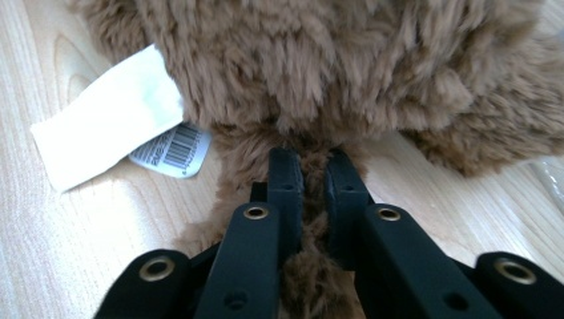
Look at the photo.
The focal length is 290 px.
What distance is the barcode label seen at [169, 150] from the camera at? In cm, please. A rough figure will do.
14 centimetres
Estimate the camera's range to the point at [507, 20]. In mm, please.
74 millimetres
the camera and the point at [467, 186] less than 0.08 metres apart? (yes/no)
no
